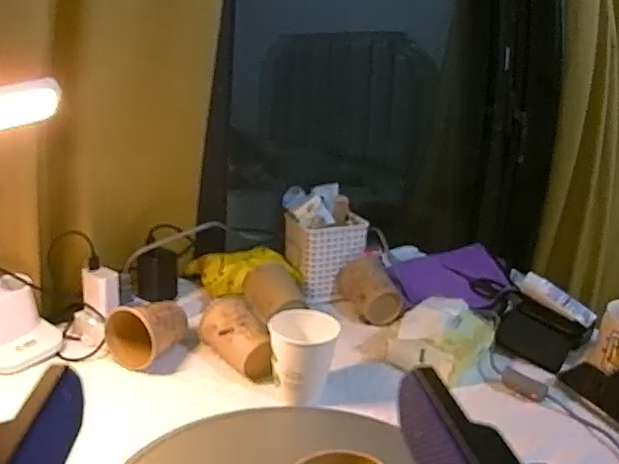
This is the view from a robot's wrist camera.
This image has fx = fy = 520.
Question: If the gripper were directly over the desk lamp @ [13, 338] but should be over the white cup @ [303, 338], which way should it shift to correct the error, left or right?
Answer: Right.

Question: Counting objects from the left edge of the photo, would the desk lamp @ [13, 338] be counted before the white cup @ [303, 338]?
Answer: Yes.

